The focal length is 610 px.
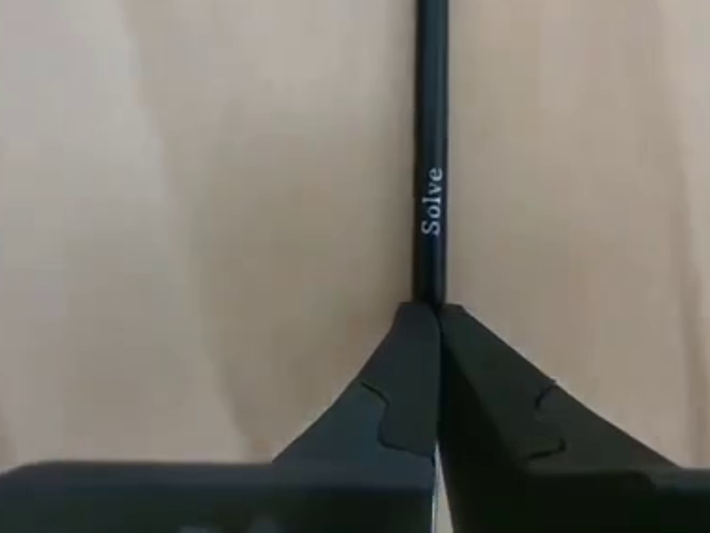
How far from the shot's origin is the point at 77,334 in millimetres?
111

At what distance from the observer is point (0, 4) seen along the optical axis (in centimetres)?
10.2

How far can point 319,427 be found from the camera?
65 millimetres

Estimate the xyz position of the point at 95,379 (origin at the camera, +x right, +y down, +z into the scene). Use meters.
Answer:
(-0.047, 0.021, 0.113)

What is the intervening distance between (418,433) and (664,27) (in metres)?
0.087

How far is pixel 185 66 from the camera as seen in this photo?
0.104 m

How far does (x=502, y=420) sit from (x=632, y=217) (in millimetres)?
62

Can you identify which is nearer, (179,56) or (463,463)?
(463,463)

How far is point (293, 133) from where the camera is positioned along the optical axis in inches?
4.18

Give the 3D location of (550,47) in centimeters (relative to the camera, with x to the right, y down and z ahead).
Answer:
(3.4, -3.8, 10.4)

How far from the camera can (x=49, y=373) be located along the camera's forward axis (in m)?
0.113

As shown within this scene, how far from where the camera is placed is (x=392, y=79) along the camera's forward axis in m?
0.105

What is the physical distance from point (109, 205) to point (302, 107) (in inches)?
1.50

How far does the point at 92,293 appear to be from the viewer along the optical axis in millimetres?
110

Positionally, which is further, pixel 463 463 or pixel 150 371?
pixel 150 371

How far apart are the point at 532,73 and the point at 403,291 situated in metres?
0.045
